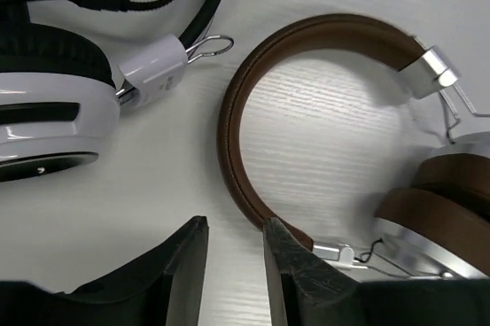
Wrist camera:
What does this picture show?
It shows a close view of two pairs of headphones on a light surface, with a dark two-fingered gripper at the bottom.

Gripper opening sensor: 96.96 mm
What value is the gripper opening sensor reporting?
96.96 mm

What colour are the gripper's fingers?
The gripper's fingers are black.

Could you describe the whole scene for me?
Two pairs of headphones lie on a pale surface with a faint grain, one with a brown headband and brown ear cushions, the other white and black and only partly in view. The dark fingers of a gripper reach in from the bottom edge, near the brown headband.

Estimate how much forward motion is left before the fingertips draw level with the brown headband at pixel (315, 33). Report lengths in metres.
~0.121 meters

